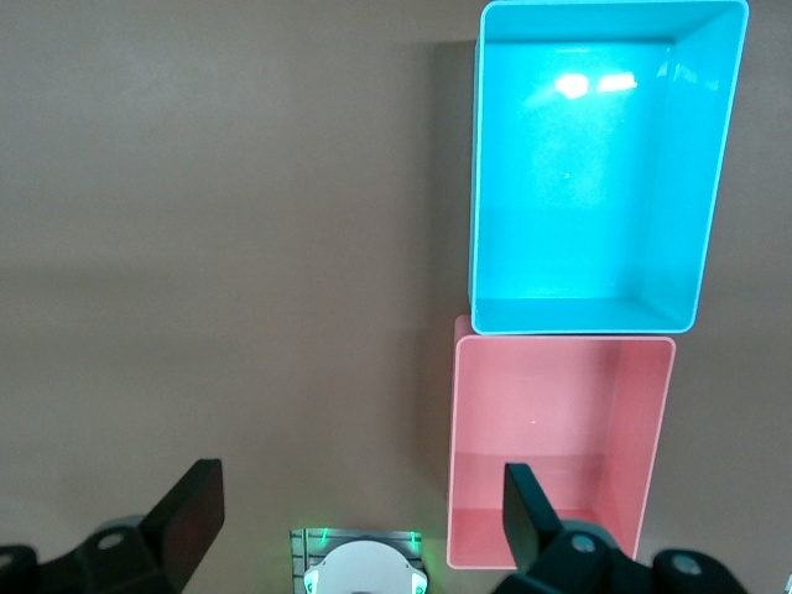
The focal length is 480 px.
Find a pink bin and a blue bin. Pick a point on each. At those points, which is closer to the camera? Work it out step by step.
Pink bin: pixel (564, 405), depth: about 65.2 cm
Blue bin: pixel (603, 108), depth: about 54.6 cm
Comparison: 54.6 < 65.2
Answer: blue bin
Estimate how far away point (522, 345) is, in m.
0.627
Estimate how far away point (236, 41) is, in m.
0.529
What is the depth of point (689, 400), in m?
0.648
